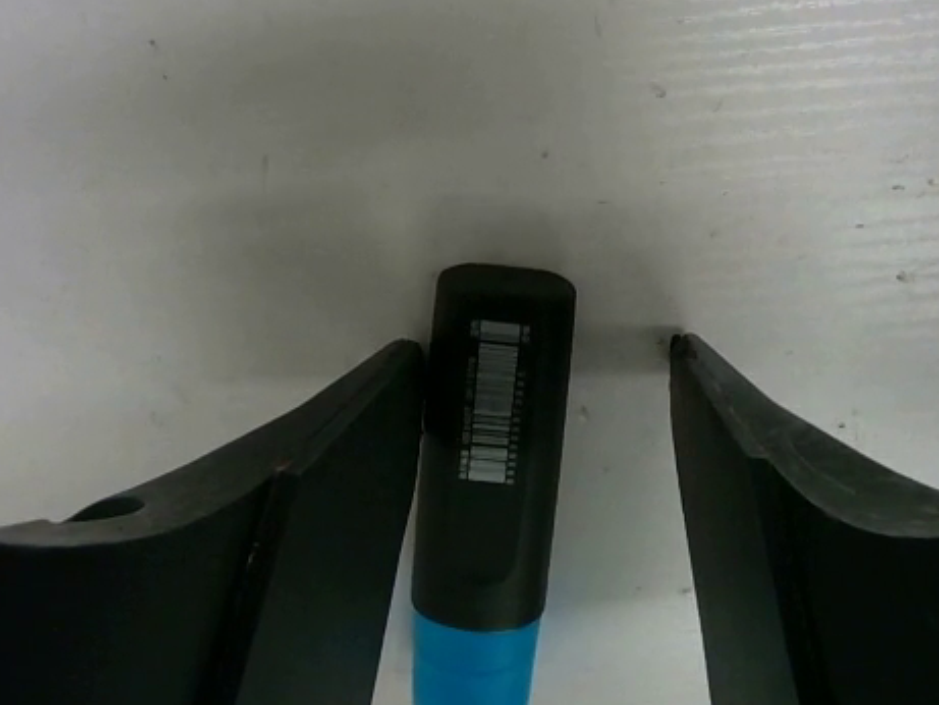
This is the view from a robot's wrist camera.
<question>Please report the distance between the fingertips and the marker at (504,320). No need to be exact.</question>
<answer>~2 cm</answer>
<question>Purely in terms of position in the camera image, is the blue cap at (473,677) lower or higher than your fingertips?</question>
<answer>lower</answer>
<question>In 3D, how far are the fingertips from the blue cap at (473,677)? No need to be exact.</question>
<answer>~6 cm</answer>
